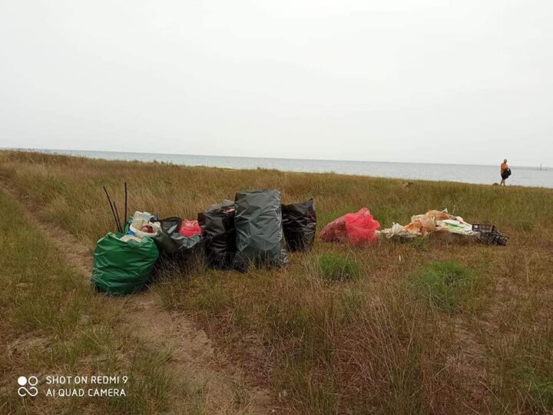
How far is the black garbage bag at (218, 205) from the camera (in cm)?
402.7
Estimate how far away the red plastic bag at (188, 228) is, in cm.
389.6
